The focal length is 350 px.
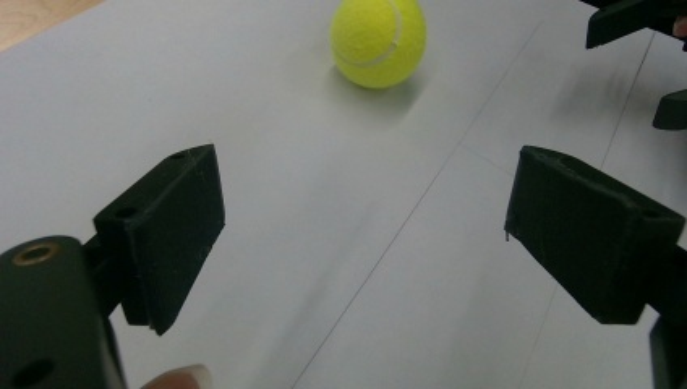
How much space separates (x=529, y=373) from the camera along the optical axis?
0.584ft

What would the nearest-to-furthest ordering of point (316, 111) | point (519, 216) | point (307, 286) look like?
point (519, 216) → point (307, 286) → point (316, 111)

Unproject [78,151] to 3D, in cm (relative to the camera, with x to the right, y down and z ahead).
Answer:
(-16.3, -2.7, 21.4)

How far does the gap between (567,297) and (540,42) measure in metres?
0.23

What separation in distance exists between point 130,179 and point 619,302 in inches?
9.08

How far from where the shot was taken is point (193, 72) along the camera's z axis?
0.26m

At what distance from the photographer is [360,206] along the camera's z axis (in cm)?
21.6

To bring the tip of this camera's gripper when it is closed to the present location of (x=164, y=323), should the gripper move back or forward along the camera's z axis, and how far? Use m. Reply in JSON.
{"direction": "back", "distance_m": 0.034}

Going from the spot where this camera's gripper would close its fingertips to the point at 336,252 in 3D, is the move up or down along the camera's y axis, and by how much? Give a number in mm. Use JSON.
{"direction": "down", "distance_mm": 37}

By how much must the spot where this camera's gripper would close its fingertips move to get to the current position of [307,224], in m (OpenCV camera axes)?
(-0.026, 0.022, 0.099)

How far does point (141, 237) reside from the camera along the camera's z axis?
6.7 centimetres

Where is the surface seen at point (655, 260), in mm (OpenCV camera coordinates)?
(59, 12, 66)

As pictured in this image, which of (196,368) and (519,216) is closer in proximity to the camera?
(519,216)

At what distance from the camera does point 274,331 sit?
175 mm

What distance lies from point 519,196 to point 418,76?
0.21m

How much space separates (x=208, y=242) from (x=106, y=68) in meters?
0.23

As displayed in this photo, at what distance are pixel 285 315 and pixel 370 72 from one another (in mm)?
159

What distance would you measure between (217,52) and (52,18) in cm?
16.9

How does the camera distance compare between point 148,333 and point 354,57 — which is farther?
point 354,57

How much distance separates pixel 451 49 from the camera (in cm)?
30.0

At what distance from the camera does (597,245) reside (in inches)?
2.84

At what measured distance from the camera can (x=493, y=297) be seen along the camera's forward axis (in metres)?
0.20

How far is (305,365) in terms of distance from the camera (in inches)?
6.67

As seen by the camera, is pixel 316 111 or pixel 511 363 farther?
pixel 316 111

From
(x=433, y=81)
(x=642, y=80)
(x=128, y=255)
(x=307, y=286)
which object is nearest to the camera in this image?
(x=128, y=255)

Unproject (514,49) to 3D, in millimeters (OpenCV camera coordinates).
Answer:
(151, -129, 309)

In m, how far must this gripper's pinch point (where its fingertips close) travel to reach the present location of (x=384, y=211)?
0.11
